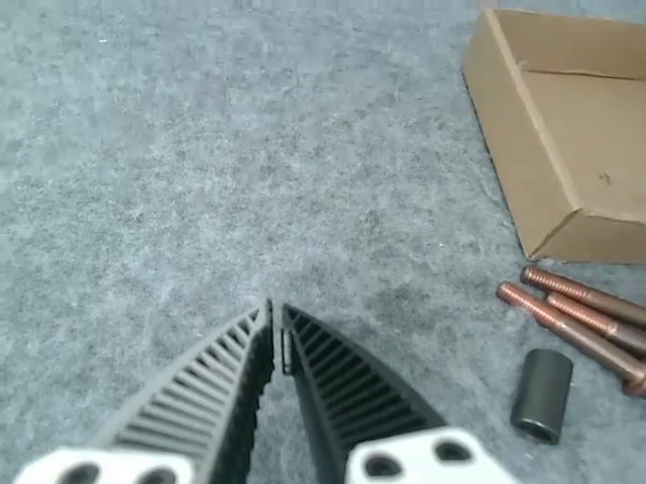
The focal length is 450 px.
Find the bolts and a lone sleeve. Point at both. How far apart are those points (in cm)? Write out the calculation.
Bolts: at (575, 312), depth ≈ 20.4 cm
Lone sleeve: at (541, 393), depth ≈ 17.5 cm
Offset across the image ≈ 4.0 cm
Depth offset = 20.4 - 17.5 = 2.9 cm
Distance = √(offset across the image² + depth offset²) = √(4.0² + 2.9²) = 4.9 cm
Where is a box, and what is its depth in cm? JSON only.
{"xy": [525, 141], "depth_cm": 22.6}
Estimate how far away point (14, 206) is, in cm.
19.8
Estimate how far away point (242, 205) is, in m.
0.21
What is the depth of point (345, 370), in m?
0.10
